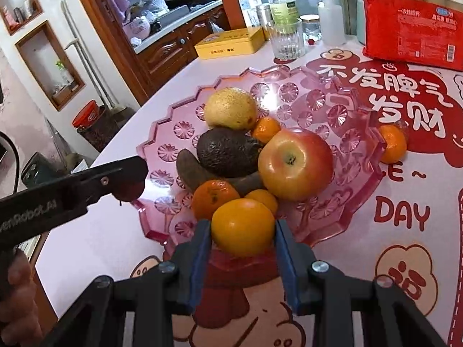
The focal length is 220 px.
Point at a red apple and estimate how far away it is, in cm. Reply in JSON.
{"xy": [296, 162], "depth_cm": 18.2}
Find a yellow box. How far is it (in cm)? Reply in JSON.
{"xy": [248, 40], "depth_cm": 50.2}
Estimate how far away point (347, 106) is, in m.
0.226
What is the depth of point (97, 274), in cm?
23.7
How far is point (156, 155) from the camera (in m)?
0.268
